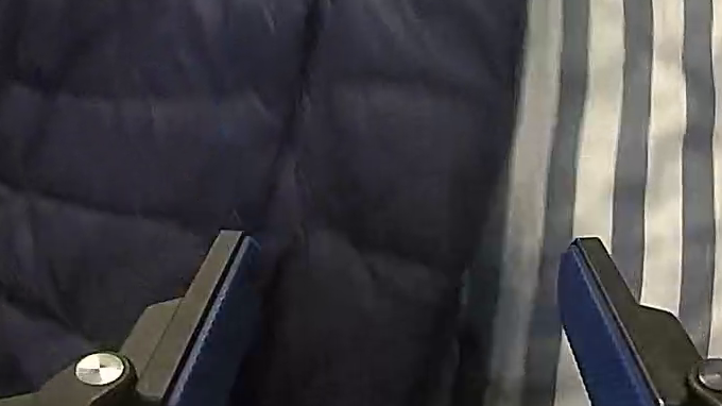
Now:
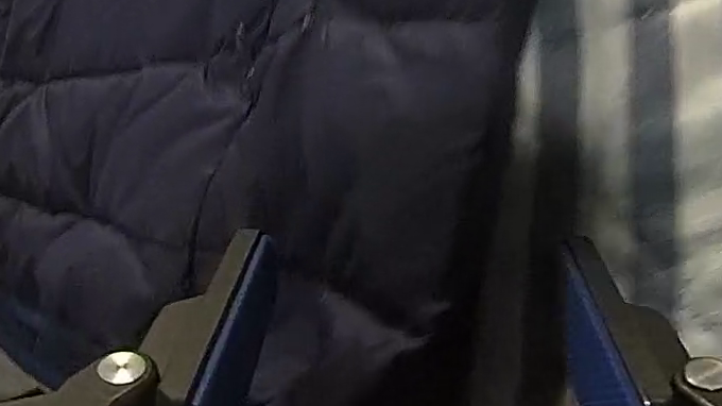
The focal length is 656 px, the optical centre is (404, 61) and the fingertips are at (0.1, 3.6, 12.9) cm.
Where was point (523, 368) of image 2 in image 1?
out of view
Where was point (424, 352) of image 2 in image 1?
out of view
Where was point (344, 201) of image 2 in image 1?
[319, 371]
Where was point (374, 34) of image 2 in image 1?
[355, 258]
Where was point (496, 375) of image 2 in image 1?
out of view
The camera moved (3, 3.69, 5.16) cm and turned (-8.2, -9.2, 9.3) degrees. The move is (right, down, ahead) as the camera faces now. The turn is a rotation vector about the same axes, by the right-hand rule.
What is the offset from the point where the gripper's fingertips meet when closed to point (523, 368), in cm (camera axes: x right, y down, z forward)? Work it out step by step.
In image 1: out of view, so can't triangulate
Depth: about 13.1 cm
Right of the camera: about 2.6 cm
Down from the camera: about 6.7 cm
From the fingertips = (right, down, depth) - fingertips = (2.6, 6.7, 13.1) - (0.1, 3.6, 12.9) = (2.5, 3.1, 0.2) cm
Between the fingers? no
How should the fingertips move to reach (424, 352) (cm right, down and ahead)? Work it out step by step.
In image 1: out of view, so can't triangulate
Depth: about 11.6 cm
Right of the camera: about 0.4 cm
Down from the camera: about 5.5 cm
From the fingertips = (right, down, depth) - fingertips = (0.4, 5.5, 11.6) - (0.1, 3.6, 12.9) = (0.3, 1.9, -1.3) cm
Between the fingers? maybe
